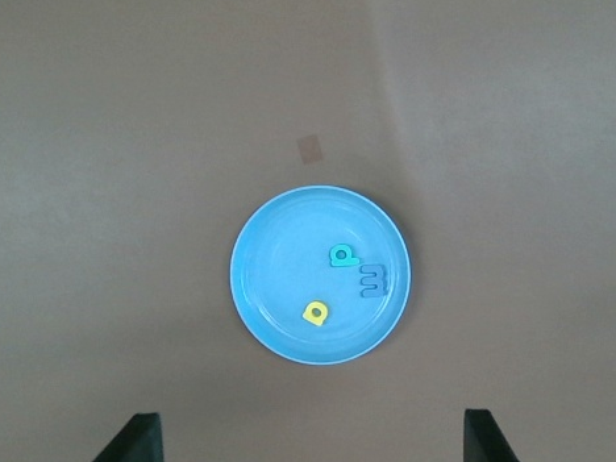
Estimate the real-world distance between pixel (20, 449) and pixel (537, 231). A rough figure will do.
Approx. 659 mm
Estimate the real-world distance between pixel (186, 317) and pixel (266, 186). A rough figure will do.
Approx. 179 mm
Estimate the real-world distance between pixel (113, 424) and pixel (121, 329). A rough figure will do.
Approx. 114 mm
